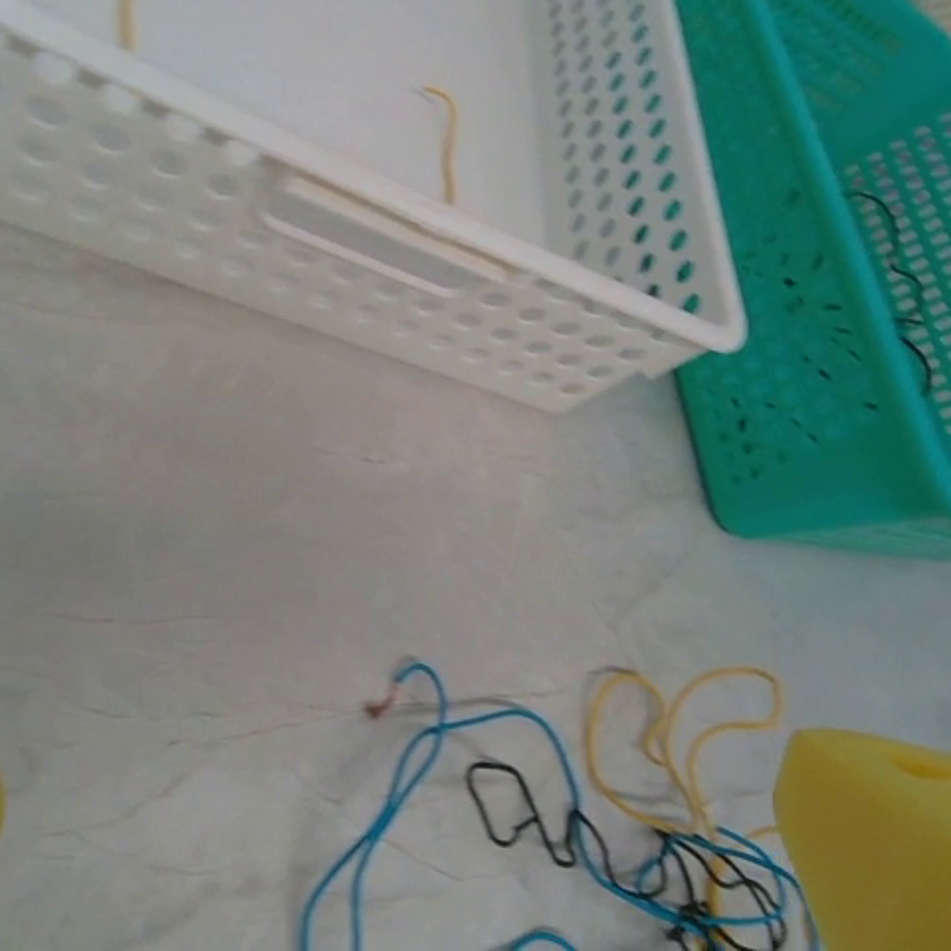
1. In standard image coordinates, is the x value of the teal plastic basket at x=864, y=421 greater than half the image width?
yes
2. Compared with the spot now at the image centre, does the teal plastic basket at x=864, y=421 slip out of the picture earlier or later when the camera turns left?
earlier
